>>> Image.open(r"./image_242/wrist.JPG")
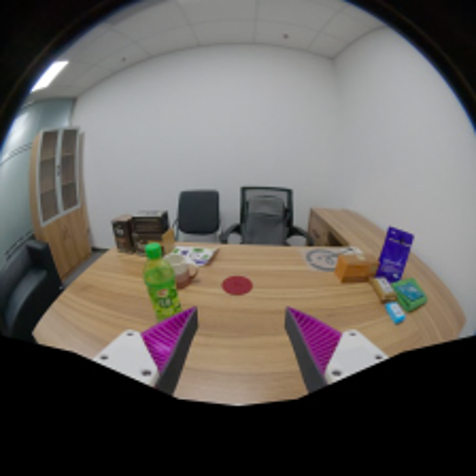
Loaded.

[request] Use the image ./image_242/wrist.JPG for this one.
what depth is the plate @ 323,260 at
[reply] Approximately 67 centimeters.
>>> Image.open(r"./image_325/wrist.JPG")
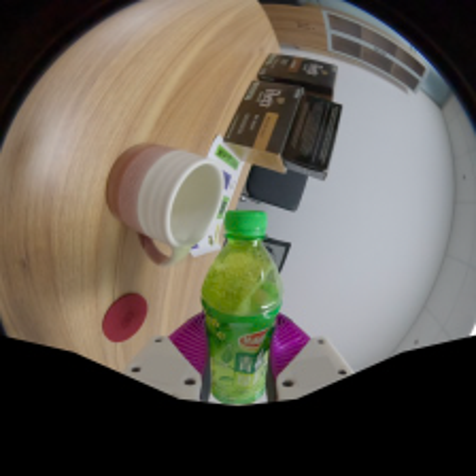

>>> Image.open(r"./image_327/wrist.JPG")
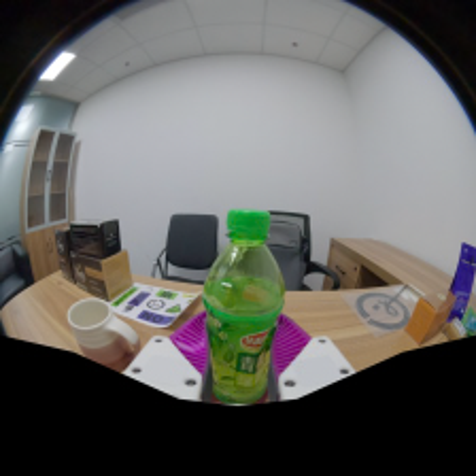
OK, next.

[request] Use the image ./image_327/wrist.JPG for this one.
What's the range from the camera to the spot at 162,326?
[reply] Its depth is about 27 centimeters.
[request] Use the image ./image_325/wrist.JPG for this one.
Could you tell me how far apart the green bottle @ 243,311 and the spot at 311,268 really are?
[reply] ~153 centimeters
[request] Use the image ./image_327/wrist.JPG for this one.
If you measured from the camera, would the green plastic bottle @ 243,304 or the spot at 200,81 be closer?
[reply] The green plastic bottle @ 243,304 is closer to the camera.
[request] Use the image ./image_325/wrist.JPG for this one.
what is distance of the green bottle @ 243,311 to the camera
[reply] Roughly 9 centimeters from the viewpoint.
